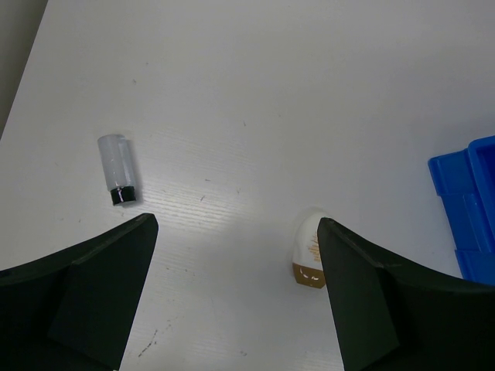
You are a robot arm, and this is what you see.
How far the fingers are from the black cap (centimeters)? Number only.

28.2

